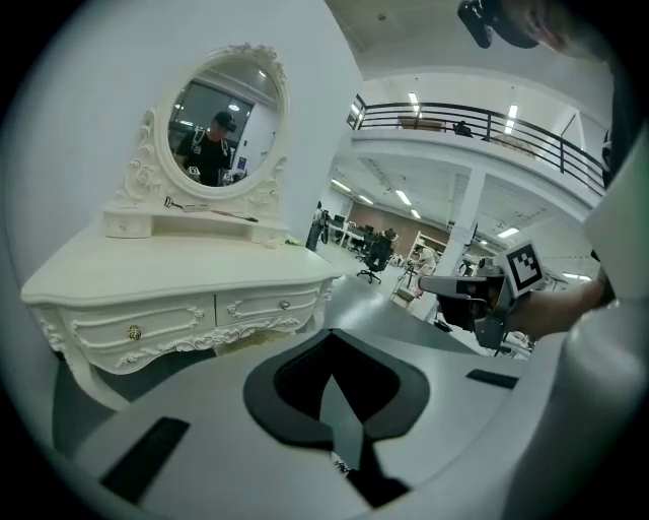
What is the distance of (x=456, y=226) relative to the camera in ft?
5.48

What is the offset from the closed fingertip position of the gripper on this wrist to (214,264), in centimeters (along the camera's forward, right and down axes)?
(25.8, -31.8, -3.5)

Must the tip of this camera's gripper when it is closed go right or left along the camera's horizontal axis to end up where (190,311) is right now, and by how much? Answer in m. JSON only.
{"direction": "left", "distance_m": 0.324}

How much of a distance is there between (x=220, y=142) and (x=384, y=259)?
3424 millimetres

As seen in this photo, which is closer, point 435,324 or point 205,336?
point 205,336

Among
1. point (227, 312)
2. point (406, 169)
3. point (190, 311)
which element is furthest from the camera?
point (406, 169)

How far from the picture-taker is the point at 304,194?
33.30 inches

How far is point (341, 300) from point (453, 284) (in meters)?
1.88

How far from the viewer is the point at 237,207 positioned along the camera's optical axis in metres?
0.60

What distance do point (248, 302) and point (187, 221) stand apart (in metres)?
0.37

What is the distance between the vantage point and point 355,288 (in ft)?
8.37

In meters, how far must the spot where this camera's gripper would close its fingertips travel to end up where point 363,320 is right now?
1.76

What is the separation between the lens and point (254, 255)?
0.51 m

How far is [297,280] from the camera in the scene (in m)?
0.46

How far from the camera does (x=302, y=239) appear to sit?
996 mm

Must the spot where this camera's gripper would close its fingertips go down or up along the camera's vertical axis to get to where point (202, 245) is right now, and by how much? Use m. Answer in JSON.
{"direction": "up", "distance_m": 0.097}

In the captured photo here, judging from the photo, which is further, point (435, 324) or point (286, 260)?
point (435, 324)

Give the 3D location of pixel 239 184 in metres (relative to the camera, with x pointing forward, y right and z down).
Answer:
(0.565, -0.369, -0.314)

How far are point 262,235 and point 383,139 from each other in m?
2.94

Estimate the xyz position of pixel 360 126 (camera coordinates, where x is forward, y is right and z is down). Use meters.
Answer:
(2.663, 0.733, -2.842)

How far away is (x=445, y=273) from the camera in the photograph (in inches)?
71.12

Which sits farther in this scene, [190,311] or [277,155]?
[277,155]

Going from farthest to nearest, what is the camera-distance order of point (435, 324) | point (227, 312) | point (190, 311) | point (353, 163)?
point (353, 163), point (435, 324), point (227, 312), point (190, 311)

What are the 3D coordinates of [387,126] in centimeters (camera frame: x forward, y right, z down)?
(233.8, 120.6, -258.9)

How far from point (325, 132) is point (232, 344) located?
3.738 feet

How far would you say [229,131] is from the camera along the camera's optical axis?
45.0 centimetres

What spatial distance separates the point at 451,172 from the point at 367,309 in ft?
8.81
